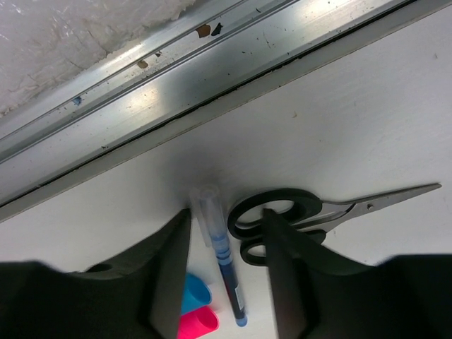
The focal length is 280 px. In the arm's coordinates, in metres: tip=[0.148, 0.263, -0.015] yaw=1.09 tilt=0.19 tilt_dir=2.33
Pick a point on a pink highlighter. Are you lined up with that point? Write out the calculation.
Pink highlighter: at (198, 323)
Going straight down, the gripper lands at: (225, 215)
Offset right in the image ≈ -0.022 m
Offset up in the image ≈ -0.095 m
Image right, in the arm's axes = (cos(yaw), sin(yaw)) = (cos(1.09), sin(1.09)) = (0.462, 0.887)
Image up, in the arm's axes = (-sin(yaw), cos(yaw)) = (-0.887, 0.462)
Move = offset right × image right + offset up × image up = -0.022 × (0.462, 0.887) + (-0.095) × (-0.887, 0.462) = (0.074, -0.063) m
Target = tip + move = (0.148, 0.263) + (0.074, -0.063) = (0.222, 0.200) m
Length of the move = √(0.074² + (-0.063)²) = 0.097 m
Lined up (within 0.02 m)? 0.097 ≥ 0.02, so no
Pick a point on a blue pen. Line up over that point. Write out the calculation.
Blue pen: at (206, 204)
Going straight down, the gripper lands at: (225, 215)
Offset right in the image ≈ -0.010 m
Offset up in the image ≈ 0.012 m
Image right, in the arm's axes = (cos(yaw), sin(yaw)) = (cos(1.09), sin(1.09)) = (0.462, 0.887)
Image up, in the arm's axes = (-sin(yaw), cos(yaw)) = (-0.887, 0.462)
Move = offset right × image right + offset up × image up = -0.010 × (0.462, 0.887) + 0.012 × (-0.887, 0.462) = (-0.015, -0.003) m
Target = tip + move = (0.148, 0.263) + (-0.015, -0.003) = (0.133, 0.260) m
Length of the move = √((-0.015)² + (-0.003)²) = 0.015 m
Lined up before the move (within 0.02 m)? 0.015 < 0.02, so yes
